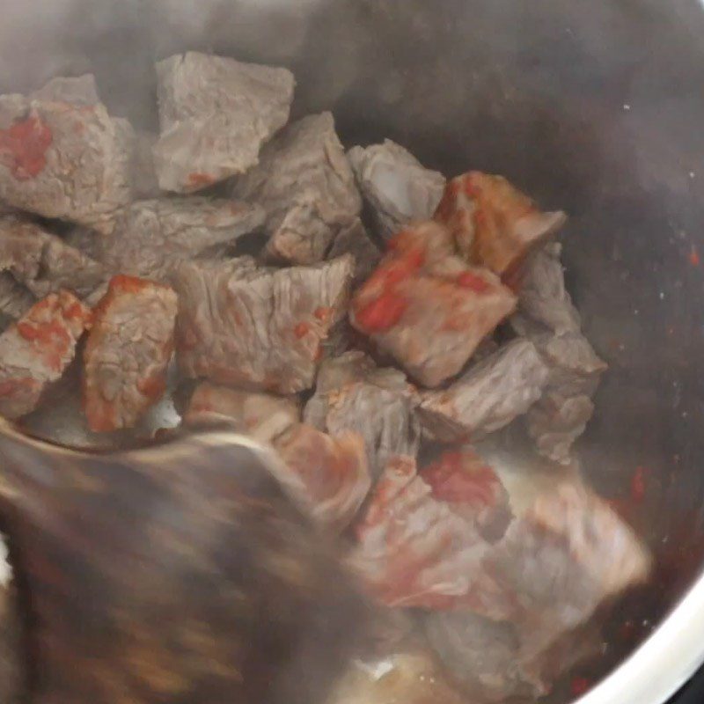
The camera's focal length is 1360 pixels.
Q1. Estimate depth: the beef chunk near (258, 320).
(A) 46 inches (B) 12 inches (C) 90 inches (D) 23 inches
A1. B

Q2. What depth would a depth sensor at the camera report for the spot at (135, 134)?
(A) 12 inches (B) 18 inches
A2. A

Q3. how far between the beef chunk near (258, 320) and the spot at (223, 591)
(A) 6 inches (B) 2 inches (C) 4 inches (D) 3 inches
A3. D

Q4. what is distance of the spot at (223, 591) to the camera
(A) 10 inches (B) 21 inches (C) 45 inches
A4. A

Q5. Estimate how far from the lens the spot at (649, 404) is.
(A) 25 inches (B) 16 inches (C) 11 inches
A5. C

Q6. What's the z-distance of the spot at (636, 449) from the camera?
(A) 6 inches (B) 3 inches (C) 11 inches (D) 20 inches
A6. C

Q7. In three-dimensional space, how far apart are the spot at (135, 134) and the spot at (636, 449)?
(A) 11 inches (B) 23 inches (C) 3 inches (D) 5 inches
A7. D

